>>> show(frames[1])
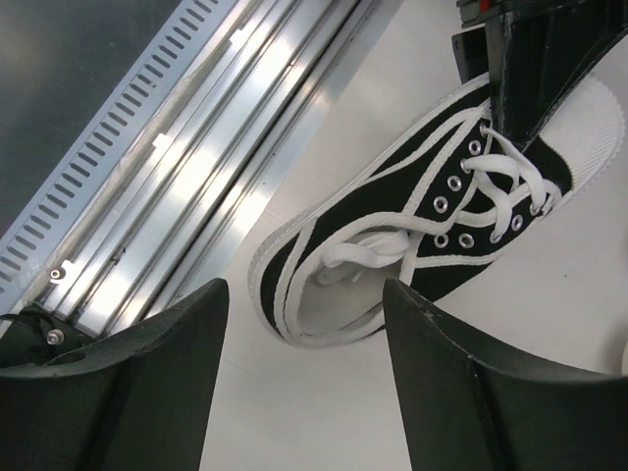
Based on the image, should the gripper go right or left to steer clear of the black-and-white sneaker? Left.
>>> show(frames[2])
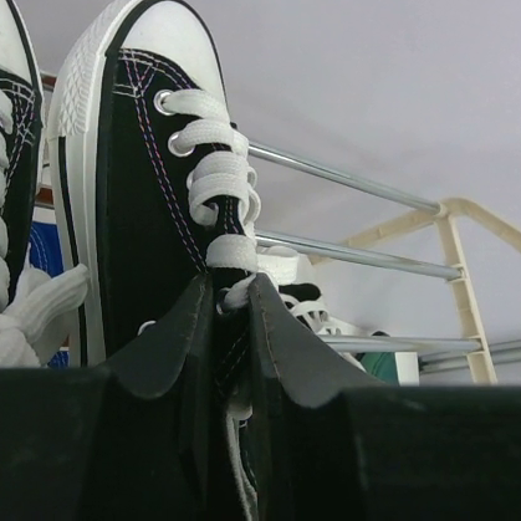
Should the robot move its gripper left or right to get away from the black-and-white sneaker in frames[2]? Right.
